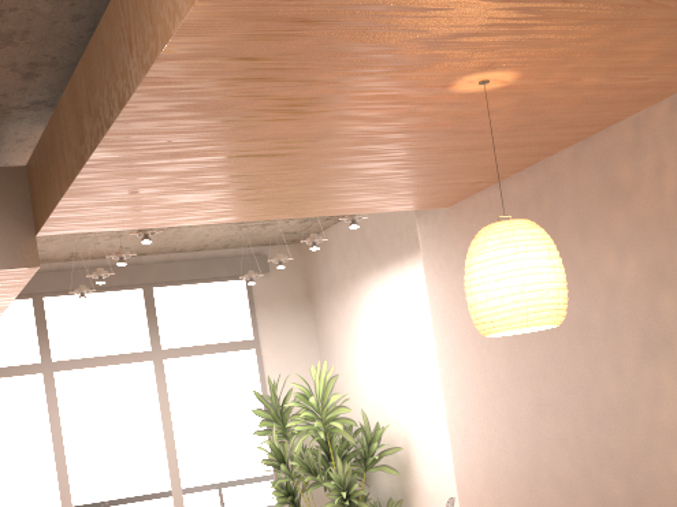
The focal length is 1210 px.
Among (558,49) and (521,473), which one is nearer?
(558,49)

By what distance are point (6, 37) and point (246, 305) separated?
21.5 feet

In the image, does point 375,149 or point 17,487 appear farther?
point 17,487

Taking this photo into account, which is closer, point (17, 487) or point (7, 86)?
point (7, 86)

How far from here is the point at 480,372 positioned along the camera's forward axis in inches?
298

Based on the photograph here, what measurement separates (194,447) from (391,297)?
255cm

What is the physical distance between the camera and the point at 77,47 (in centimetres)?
575

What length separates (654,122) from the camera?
5.83 m

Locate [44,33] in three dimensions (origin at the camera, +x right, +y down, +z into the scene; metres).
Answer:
(-1.29, -0.96, 5.52)

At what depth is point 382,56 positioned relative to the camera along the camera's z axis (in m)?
4.49

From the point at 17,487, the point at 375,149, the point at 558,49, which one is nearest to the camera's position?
the point at 558,49

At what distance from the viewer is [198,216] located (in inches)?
273

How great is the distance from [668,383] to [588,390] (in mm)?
692

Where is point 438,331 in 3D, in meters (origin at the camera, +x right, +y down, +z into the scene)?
(0.67, 0.52, 8.06)

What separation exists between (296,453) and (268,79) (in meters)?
6.81

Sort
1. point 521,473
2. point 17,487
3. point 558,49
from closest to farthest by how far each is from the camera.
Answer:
point 558,49 → point 521,473 → point 17,487

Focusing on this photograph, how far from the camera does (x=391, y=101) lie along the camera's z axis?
16.8 ft

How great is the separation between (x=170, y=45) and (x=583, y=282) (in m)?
3.15

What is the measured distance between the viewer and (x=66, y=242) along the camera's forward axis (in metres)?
10.4

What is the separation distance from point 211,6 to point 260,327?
826 cm

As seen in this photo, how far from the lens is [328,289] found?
11.7 metres

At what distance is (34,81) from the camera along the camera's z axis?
6.14m

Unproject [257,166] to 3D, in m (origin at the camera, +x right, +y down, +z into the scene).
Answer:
(-0.39, -0.41, 5.92)
